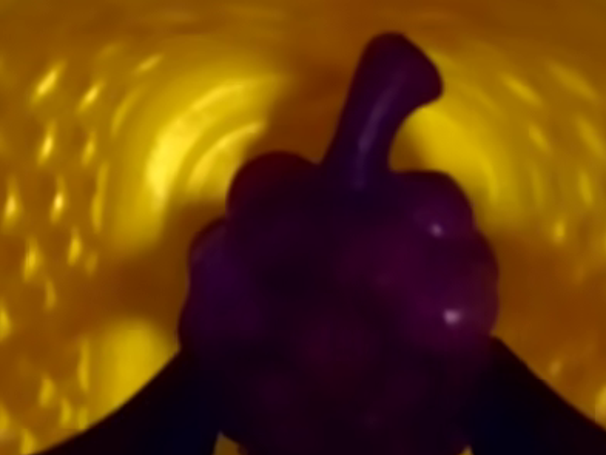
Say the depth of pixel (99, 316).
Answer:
The depth of pixel (99, 316) is 182 millimeters.
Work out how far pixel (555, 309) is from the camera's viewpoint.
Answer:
In camera coordinates, pixel (555, 309) has a depth of 170 millimeters.
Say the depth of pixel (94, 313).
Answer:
The distance from the camera to pixel (94, 313) is 181 millimeters.
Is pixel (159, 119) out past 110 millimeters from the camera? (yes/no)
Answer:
yes
